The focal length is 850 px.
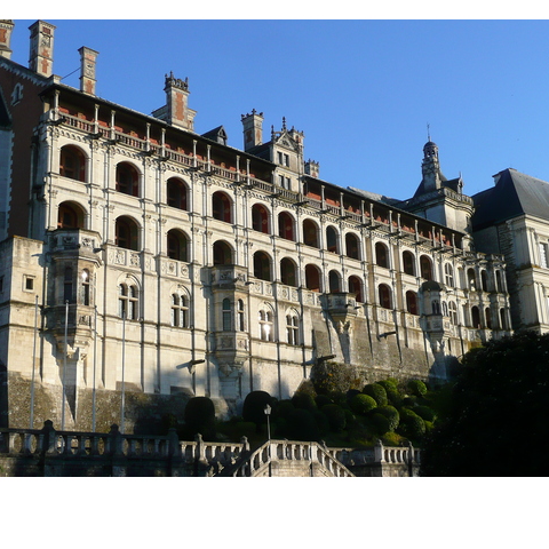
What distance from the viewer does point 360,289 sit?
184ft

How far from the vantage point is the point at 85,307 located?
37.5 m

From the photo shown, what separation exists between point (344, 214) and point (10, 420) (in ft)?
91.9

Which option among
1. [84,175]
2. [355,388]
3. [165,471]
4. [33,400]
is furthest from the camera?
[355,388]

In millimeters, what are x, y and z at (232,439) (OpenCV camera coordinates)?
(-1914, 7582, 39125)

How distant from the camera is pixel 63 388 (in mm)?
35335

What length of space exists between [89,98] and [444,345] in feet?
101

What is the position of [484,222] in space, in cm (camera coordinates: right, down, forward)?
(1810, -449, 7268)

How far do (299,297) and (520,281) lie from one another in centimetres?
2623

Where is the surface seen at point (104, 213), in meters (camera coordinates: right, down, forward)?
(-8.31, -3.00, 41.44)

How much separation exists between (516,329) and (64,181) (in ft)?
137

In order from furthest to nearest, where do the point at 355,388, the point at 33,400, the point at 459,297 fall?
the point at 459,297 > the point at 355,388 > the point at 33,400

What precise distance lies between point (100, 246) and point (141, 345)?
204 inches

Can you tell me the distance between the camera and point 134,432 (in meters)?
38.0

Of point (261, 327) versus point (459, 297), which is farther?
point (459, 297)

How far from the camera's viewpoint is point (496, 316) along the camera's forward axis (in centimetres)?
6686

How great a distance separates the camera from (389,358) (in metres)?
54.8

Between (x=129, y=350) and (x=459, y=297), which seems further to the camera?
(x=459, y=297)

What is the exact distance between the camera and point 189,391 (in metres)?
42.0

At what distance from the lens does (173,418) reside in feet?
130

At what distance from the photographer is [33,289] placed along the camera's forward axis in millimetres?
37264

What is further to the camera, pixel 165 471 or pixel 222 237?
pixel 222 237

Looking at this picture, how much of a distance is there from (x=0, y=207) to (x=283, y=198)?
1669cm
